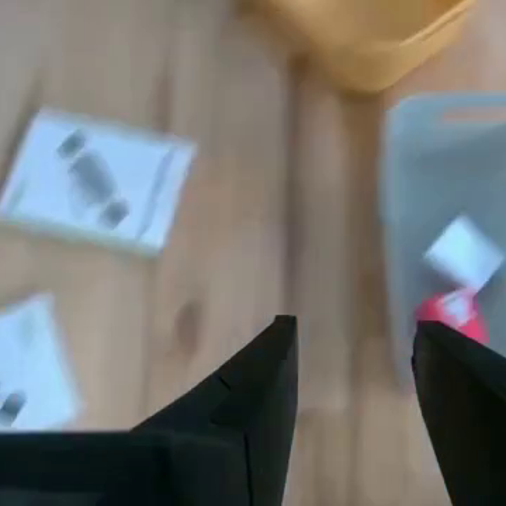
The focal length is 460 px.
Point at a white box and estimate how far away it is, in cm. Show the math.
Location: (99, 174)
Opposite edges: (13, 163), (177, 200)
Size in pixels = sqrt((177 - 13)^2 + (200 - 163)^2) = 168 px
True size ≈ 12.2 cm
Depth = focal length * true size / size in pixels = 460 * 12.2 / 168 = 33.4 cm
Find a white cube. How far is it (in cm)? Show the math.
Location: (464, 255)
Opposite edges: (441, 235), (491, 276)
Size in pixels = sqrt((491 - 441)^2 + (276 - 235)^2) = 65 px
True size ≈ 4.5 cm
Depth = focal length * true size / size in pixels = 460 * 4.5 / 65 = 31.8 cm
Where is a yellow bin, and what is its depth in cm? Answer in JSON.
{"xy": [401, 23], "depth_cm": 38.4}
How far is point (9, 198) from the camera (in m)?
0.316
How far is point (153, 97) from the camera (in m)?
0.359
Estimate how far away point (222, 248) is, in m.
0.333
